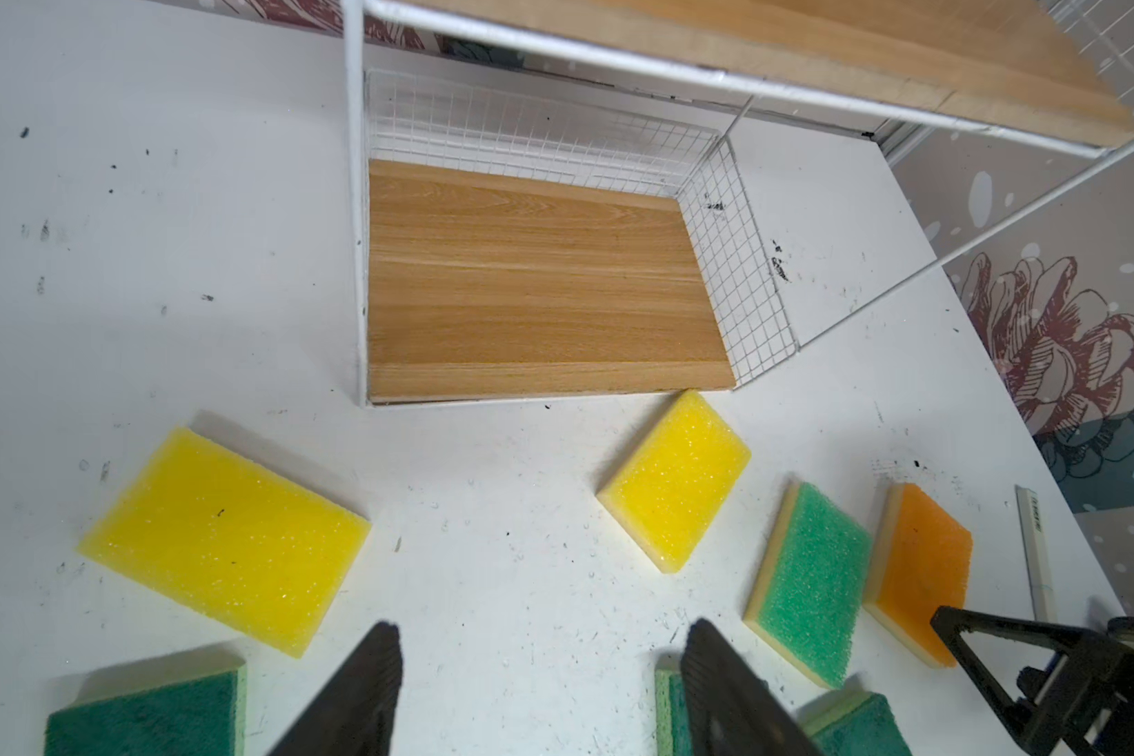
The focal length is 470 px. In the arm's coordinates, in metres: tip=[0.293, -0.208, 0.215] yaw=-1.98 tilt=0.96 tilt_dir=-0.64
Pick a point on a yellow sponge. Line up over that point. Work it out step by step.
Yellow sponge: at (223, 537)
Where the gripper would land: (425, 629)
Gap right in the image ≈ -0.107 m
Gap up in the image ≈ 0.041 m
Image right, in the arm's axes = (cos(yaw), sin(yaw)) = (cos(-1.98), sin(-1.98)) = (-0.398, -0.917)
Image up, in the arm's axes = (-sin(yaw), cos(yaw)) = (0.917, -0.398)
Move = gap right × image right + gap up × image up = -0.107 × (-0.398, -0.917) + 0.041 × (0.917, -0.398) = (0.080, 0.082) m
New position = tip + move = (0.293, -0.208) + (0.080, 0.082) = (0.373, -0.126) m
Length of the move = √(0.080² + 0.082²) = 0.115 m
Lined up to begin with (within 0.02 m)? 0.115 ≥ 0.02, so no
